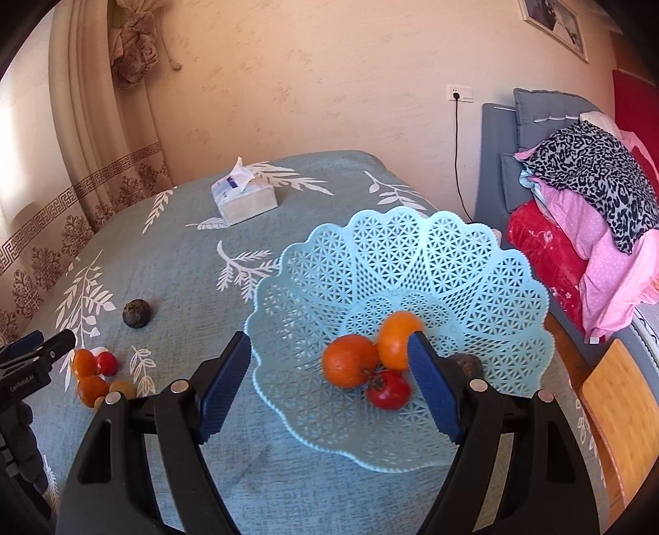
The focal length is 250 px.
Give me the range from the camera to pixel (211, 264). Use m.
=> About 0.314 m.
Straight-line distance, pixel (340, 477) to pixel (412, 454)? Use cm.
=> The distance is about 5.4 cm.
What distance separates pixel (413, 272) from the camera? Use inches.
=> Close to 9.1 in.
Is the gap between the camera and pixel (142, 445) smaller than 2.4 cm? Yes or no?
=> no
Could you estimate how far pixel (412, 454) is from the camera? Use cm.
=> Approximately 9.8 cm.
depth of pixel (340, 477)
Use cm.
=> Somewhere near 11.9 cm.
